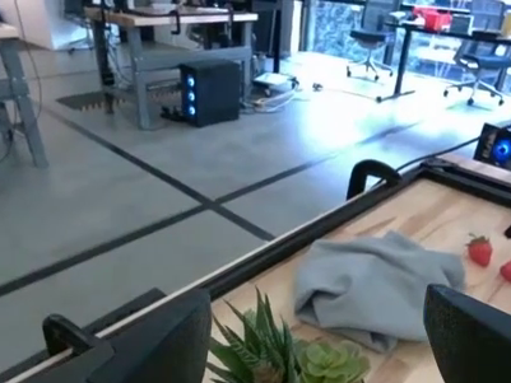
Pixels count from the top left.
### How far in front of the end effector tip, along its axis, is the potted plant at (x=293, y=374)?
About 16.8cm

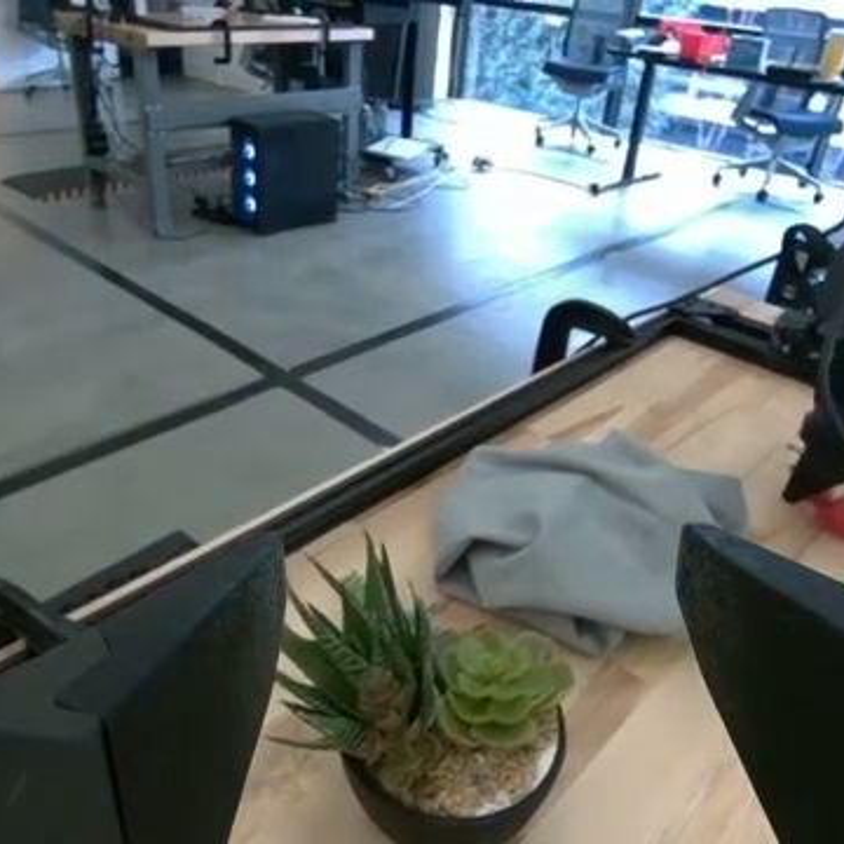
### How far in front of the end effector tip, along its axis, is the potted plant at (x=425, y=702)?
About 16.0cm

